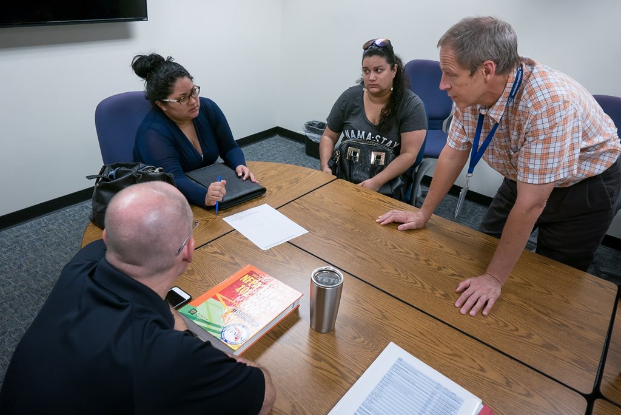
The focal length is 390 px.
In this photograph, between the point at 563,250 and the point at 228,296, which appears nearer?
the point at 228,296

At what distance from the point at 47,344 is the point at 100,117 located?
4.27 ft

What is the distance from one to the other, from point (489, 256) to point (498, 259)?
0.14 metres

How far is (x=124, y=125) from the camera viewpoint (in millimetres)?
1847

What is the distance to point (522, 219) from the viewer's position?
1188 millimetres

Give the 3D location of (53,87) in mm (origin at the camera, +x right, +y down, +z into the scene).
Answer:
(-1696, -791, 2549)

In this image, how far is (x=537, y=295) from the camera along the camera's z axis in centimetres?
120

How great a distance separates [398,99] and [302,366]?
1.55m

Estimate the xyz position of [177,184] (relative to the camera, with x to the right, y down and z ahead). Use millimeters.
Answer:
(-568, -97, 1653)

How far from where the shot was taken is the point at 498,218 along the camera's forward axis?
1.73 metres

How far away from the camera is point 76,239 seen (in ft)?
8.34

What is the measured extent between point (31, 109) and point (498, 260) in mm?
2827

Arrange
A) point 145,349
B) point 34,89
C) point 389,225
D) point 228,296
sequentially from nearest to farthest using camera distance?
1. point 145,349
2. point 228,296
3. point 389,225
4. point 34,89

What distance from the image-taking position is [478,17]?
3.86 feet

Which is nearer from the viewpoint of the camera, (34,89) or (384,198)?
(384,198)

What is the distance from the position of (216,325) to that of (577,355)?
3.11 ft

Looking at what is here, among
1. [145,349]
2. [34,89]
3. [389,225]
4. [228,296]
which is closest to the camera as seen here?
[145,349]

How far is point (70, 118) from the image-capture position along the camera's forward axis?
269 centimetres

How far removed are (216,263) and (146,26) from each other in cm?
244

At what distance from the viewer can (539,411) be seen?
0.87 metres

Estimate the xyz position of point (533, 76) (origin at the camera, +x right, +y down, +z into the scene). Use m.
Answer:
(0.67, -0.39, 1.17)

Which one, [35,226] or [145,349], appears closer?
[145,349]

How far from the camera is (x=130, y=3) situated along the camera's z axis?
2.67 m
